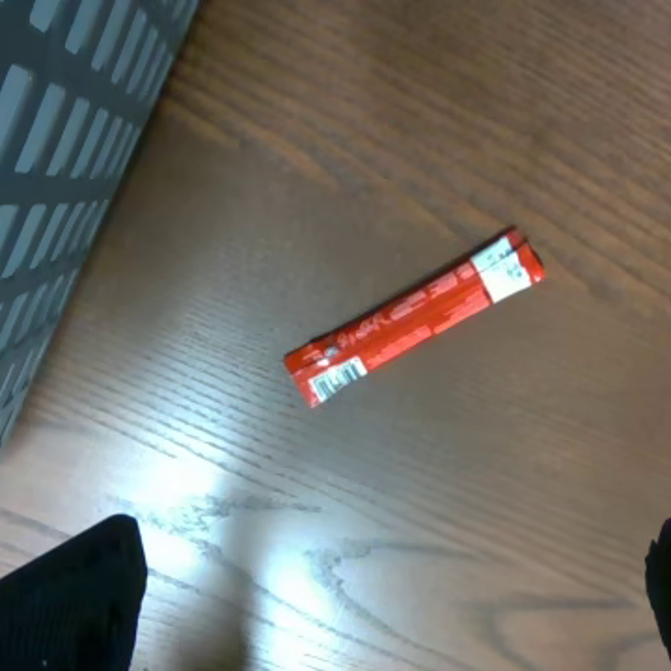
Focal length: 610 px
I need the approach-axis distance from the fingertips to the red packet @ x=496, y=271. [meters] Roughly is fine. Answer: About 0.26 m along the axis.
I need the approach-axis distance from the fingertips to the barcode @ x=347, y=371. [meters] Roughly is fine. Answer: About 0.24 m along the axis.
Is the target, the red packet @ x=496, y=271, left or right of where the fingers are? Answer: It's right for the red packet @ x=496, y=271.
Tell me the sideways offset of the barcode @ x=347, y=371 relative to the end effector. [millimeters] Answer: Just about 26 mm to the left.
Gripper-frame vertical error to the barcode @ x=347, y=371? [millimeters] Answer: The TCP, moving up or down in the gripper frame to center on the barcode @ x=347, y=371, needs to go 104 mm down.
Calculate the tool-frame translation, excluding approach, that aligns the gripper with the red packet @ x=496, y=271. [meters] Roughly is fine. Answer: Move 0.06 m to the right and 0.05 m down.
